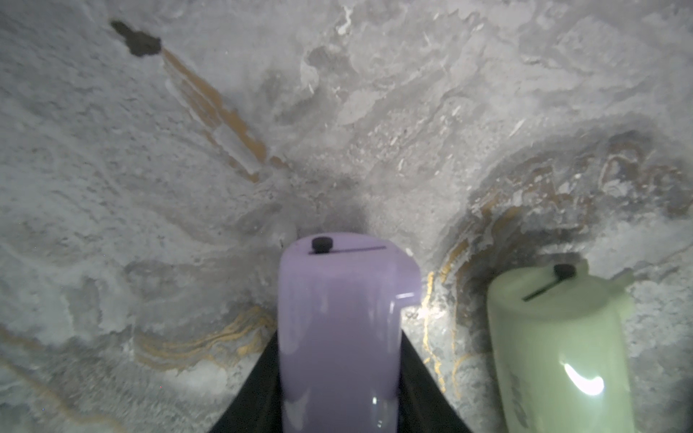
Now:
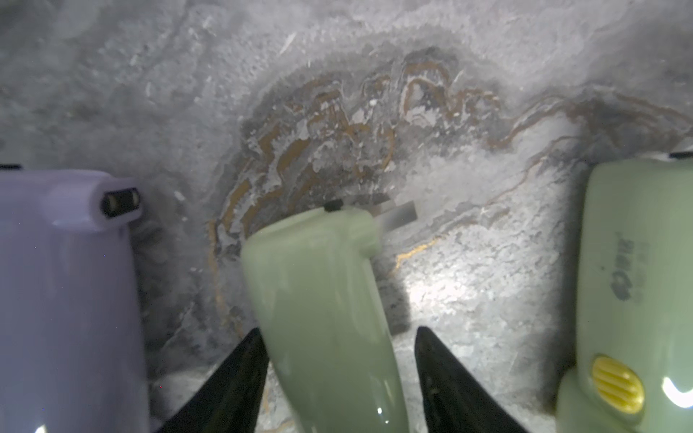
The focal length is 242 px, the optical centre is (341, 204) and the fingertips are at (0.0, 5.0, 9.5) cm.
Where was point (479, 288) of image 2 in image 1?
[644, 336]
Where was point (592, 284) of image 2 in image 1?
out of view
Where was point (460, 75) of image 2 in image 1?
[652, 153]
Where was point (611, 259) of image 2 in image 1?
out of view
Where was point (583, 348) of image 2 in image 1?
out of view
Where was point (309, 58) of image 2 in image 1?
[532, 140]
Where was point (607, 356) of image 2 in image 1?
out of view
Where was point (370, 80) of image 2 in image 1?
[578, 158]
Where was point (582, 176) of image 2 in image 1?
out of view
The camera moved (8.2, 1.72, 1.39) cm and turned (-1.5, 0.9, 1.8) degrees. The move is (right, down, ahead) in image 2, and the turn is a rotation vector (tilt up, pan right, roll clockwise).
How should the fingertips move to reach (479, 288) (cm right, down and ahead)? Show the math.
In image 1: (644, 336)
Lens distortion: small
Corrected for the turn = (644, 336) rotated by (1.5, -0.9, -1.8) degrees = (634, 316)
Disparity in x = 634 - 479 = 155 px
Pixels from centre = 634 - 341 = 293 px
Depth = (focal length * move right - pixels from centre * move ahead) / disparity = (242 * 8.2 - 293 * 1.39) / 155 = (1984.4 - 407.27) / 155 = 1577.13 / 155 = 10.2 cm
Right of the camera ≈ 5.9 cm
Down from the camera ≈ 3.3 cm
Offset = (right, down, depth) - fingertips = (5.9, 3.3, 10.2) - (0.0, 5.0, 9.5) = (5.9, -1.7, 0.7) cm
Between the fingers? no
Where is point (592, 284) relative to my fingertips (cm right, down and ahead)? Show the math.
In image 1: out of view, so can't triangulate
Depth by eye ≈ 9.0 cm
Right of the camera ≈ 9.3 cm
Down from the camera ≈ 2.8 cm
Offset = (right, down, depth) - fingertips = (9.3, 2.8, 9.0) - (0.0, 5.0, 9.5) = (9.3, -2.2, -0.5) cm
Between the fingers? no
